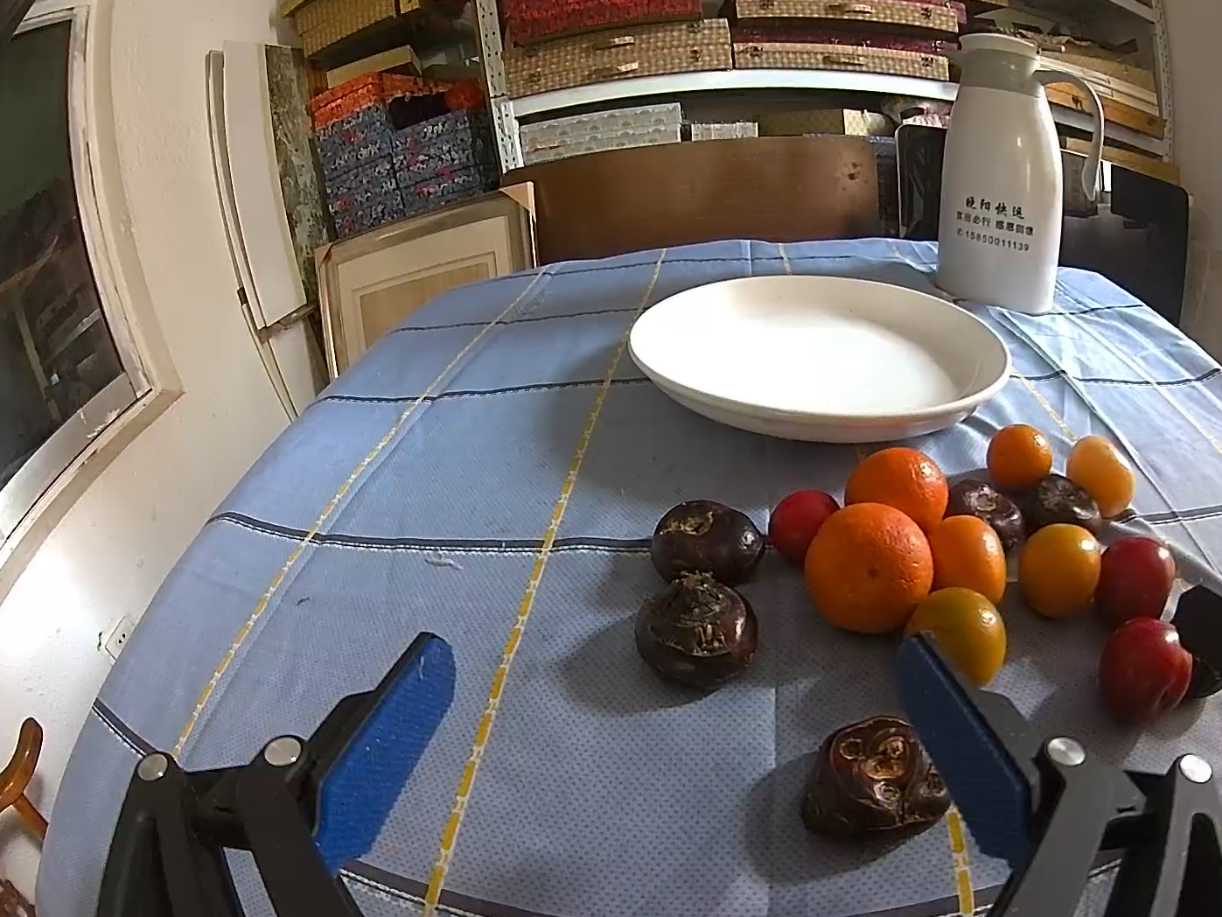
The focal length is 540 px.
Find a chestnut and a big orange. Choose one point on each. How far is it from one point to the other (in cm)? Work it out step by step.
Chestnut: at (698, 633), depth ≈ 17.3 cm
Big orange: at (868, 566), depth ≈ 17.1 cm
Gap in the image plane ≈ 6.1 cm
Depth gap = 17.3 - 17.1 = 0.2 cm
Straight-line distance = √(gap in the image plane² + depth gap²) = √(6.1² + 0.2²) = 6.1 cm
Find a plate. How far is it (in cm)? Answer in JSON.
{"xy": [785, 356], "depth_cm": 36.9}
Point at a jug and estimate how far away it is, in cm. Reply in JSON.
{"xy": [999, 199], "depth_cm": 39.3}
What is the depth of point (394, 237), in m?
1.14
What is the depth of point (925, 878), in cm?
11.2
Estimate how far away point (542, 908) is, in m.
0.12
